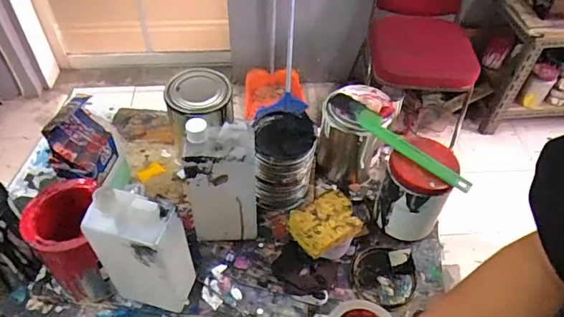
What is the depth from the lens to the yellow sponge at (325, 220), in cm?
64.4
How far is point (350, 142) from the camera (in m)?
0.71
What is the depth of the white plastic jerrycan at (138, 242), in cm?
56.6
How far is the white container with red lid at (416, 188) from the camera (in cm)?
68.8
